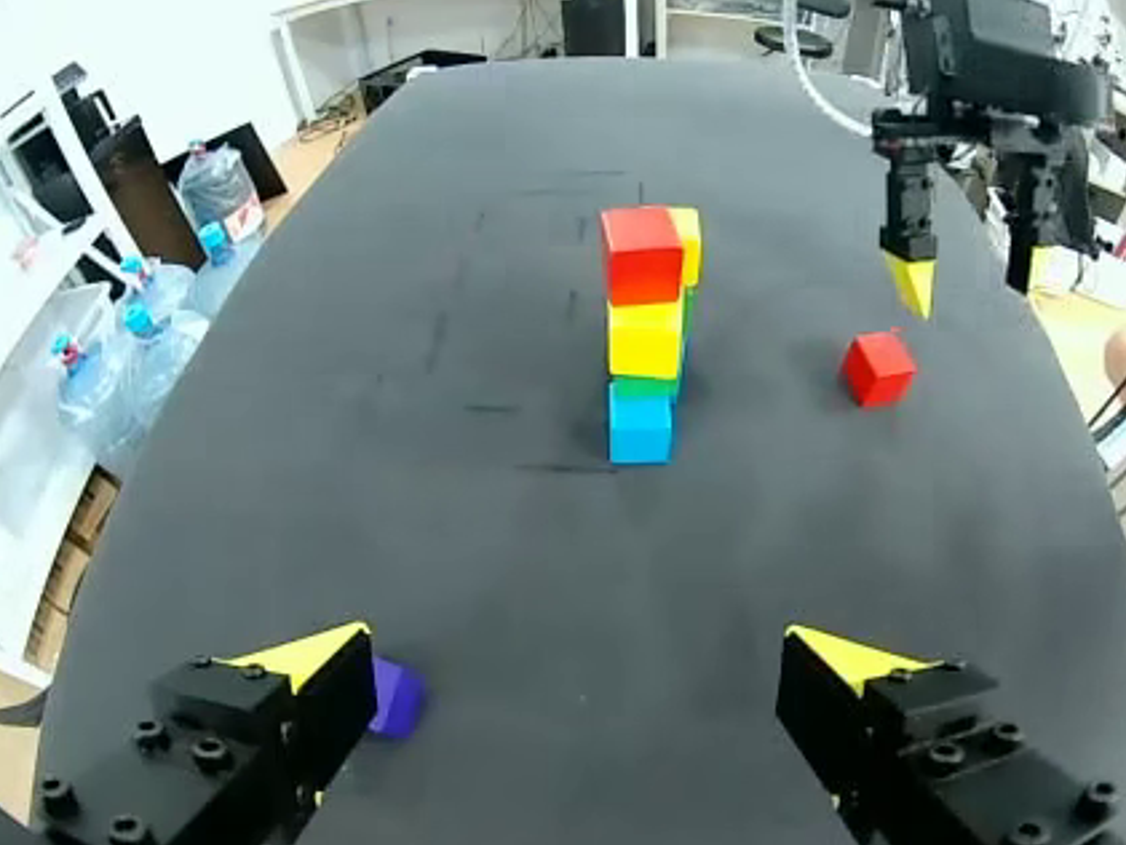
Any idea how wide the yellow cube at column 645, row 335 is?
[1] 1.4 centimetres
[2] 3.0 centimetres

2

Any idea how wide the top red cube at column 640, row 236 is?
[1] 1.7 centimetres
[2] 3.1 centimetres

2

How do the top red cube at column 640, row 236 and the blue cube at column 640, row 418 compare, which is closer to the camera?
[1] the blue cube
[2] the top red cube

2

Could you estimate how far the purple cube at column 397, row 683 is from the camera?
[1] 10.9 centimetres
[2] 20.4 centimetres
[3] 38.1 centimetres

2

